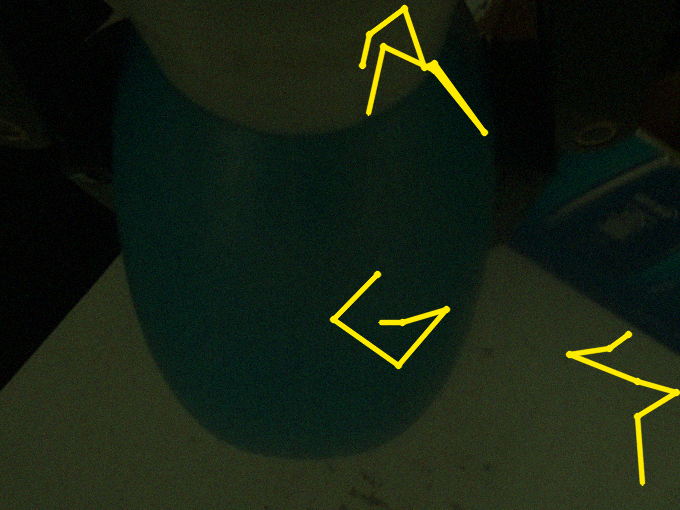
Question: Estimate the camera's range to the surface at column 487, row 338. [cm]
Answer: 32.4

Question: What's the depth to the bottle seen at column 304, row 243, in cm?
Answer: 6.8

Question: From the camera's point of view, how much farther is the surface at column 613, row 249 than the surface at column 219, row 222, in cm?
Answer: 19.7

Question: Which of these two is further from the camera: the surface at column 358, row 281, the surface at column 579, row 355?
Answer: surface at column 579, row 355

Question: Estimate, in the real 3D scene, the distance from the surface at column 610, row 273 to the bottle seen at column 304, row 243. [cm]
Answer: 28.5

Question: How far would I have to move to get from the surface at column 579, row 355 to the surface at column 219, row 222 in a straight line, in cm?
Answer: 32.6

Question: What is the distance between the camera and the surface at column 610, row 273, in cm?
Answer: 28.6

